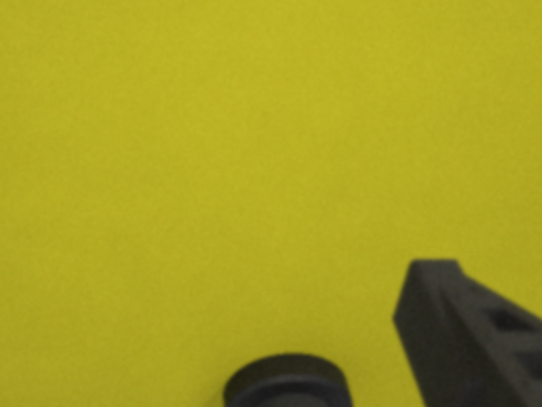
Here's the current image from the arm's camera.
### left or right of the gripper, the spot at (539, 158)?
right

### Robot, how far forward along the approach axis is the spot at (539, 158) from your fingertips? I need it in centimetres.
18.4

